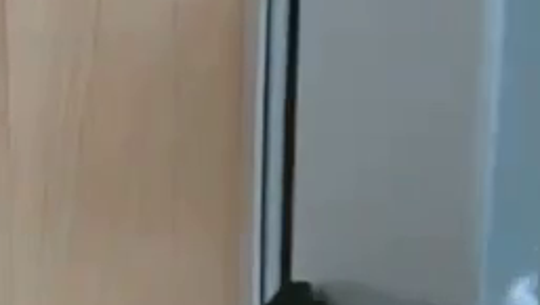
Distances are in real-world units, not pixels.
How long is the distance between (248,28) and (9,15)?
2.65 inches

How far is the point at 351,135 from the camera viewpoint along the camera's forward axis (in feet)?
0.315

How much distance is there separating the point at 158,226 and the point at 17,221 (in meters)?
0.040

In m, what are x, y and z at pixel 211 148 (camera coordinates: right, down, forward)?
(-0.018, -0.001, 0.207)

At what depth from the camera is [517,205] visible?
0.198 metres

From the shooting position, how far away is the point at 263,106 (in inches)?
8.16

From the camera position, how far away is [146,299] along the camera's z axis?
20.6cm

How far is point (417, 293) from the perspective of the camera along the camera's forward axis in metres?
0.078

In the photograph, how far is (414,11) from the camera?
0.083 meters

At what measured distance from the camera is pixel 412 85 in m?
0.082

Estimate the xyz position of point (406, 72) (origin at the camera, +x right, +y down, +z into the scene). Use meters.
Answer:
(0.017, -0.010, 0.083)

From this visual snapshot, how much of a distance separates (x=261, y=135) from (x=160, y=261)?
4.9 centimetres

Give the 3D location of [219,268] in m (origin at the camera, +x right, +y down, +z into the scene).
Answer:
(-0.016, 0.036, 0.210)

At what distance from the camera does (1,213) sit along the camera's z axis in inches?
7.69

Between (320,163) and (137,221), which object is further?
(137,221)

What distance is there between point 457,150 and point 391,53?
1.9cm

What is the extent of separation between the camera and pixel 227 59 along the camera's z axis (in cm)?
20.6

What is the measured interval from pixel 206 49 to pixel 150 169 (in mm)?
39

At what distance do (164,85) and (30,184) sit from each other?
0.048 metres
